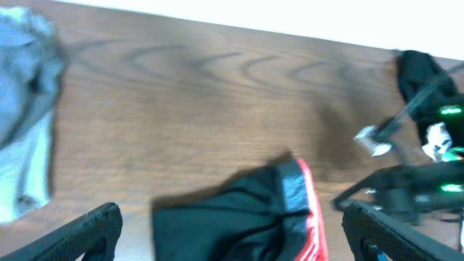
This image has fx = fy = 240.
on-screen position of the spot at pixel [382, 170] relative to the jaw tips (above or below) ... Above
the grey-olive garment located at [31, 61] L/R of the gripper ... Left
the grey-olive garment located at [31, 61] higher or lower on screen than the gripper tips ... Higher
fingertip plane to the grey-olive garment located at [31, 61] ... 22.6 centimeters
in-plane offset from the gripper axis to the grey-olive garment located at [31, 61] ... Left: 25.1 centimeters; up: 2.2 centimeters
